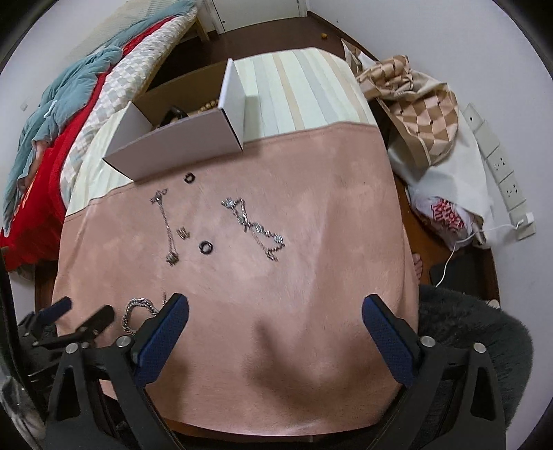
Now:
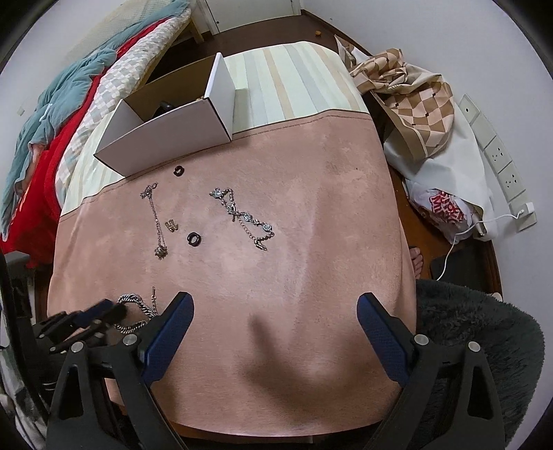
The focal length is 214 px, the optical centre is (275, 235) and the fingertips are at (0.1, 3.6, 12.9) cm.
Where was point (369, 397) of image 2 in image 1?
[369, 399]
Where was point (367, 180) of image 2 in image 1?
[373, 194]
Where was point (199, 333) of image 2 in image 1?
[208, 338]
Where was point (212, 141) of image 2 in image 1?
[224, 150]
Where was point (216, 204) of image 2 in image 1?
[227, 214]
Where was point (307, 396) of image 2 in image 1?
[308, 396]
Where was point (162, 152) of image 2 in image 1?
[173, 159]
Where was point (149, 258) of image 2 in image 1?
[160, 264]
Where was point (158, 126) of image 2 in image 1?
[170, 133]
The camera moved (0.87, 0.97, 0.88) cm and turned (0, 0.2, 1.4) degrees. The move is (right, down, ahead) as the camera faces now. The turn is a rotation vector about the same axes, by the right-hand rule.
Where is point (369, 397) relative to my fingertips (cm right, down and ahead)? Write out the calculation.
Match in image 1: (369, 399)
Lens distortion: too large to triangulate
Depth by eye: about 12.5 cm
Right of the camera: about 7.9 cm
Down from the camera: about 13.4 cm
From the fingertips = (right, down, depth) - fingertips = (7.9, 13.4, 12.5) - (0.1, 3.6, 12.9) = (7.8, 9.8, -0.4) cm
Would closing now pinch that exact spot? no
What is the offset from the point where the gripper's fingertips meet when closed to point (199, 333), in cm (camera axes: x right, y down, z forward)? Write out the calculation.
Match in image 1: (208, 338)
Lens distortion: too large to triangulate
Depth by eye: about 17.0 cm
Right of the camera: about -6.9 cm
Down from the camera: about 8.9 cm
From the fingertips = (right, down, depth) - fingertips = (-6.9, 8.9, 17.0) - (0.1, 3.6, 12.9) = (-7.0, 5.3, 4.1) cm
Would closing now pinch that exact spot? no
